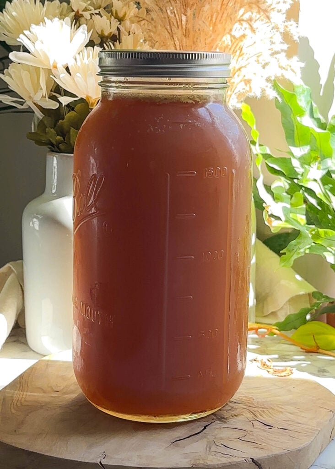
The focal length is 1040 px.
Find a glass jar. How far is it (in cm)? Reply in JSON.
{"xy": [160, 239], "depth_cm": 68.2}
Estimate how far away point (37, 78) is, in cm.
83.9
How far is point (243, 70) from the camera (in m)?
0.84
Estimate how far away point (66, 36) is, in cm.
80.0
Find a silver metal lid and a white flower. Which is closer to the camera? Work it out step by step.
Silver metal lid: pixel (163, 64), depth ~ 66.8 cm
White flower: pixel (51, 44), depth ~ 80.0 cm
Compare the depths: 66.8 < 80.0
Closer: silver metal lid
